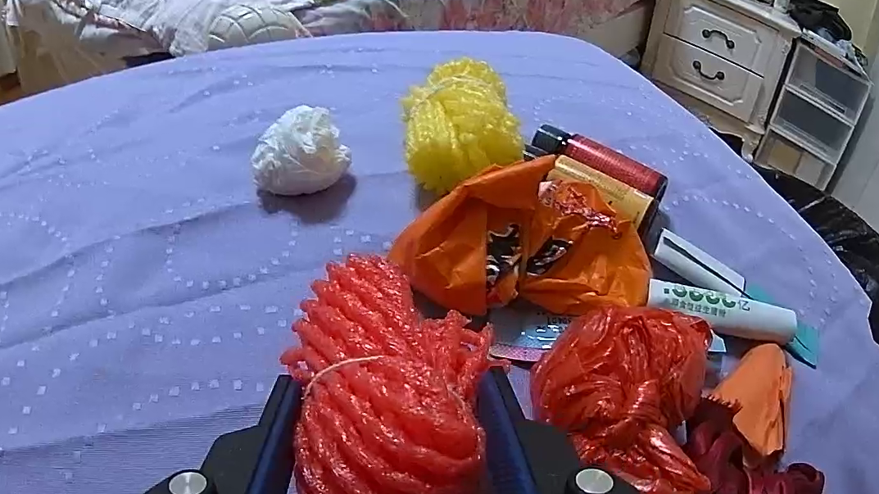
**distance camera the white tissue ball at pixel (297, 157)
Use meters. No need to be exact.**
0.21 metres.

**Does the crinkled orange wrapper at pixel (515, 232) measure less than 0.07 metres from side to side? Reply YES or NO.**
YES.

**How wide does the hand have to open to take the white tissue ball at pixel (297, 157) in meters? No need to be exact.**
0.04 metres.

